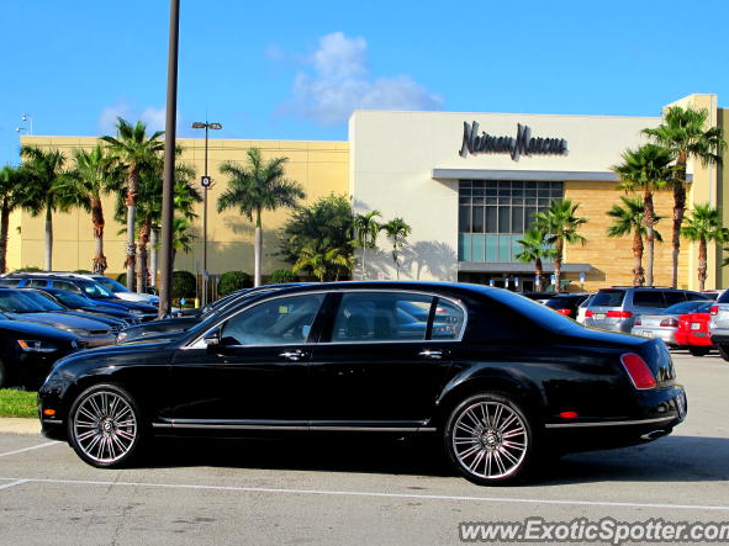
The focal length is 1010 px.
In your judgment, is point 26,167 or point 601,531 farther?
point 26,167

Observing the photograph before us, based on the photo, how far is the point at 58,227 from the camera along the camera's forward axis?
74.5 m

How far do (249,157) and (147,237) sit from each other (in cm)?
1484

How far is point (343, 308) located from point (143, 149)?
41.2 m

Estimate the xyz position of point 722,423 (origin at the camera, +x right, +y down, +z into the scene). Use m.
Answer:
(4.28, 1.80, 12.03)

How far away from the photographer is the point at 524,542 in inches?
251

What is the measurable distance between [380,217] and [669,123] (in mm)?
24063

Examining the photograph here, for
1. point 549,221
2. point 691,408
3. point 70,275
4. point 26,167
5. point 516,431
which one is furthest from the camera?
point 549,221

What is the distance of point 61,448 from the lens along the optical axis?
9.99m

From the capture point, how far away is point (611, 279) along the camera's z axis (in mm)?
72160

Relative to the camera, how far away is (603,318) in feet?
86.0

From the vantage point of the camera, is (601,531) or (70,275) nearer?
(601,531)

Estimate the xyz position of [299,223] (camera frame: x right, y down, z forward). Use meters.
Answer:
(-4.67, -3.53, 71.79)

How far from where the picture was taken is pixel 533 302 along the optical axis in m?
8.93

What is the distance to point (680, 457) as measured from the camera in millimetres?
9529

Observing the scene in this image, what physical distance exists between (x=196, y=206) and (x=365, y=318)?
223ft

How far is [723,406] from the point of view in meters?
13.9

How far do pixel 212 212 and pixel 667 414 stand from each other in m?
68.6

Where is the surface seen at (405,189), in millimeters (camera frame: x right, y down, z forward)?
(2912, -6002, 71918)

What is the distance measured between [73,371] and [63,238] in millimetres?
68630

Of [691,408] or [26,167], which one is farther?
[26,167]

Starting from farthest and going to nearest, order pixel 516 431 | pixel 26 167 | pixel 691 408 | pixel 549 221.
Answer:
1. pixel 549 221
2. pixel 26 167
3. pixel 691 408
4. pixel 516 431

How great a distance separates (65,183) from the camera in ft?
180
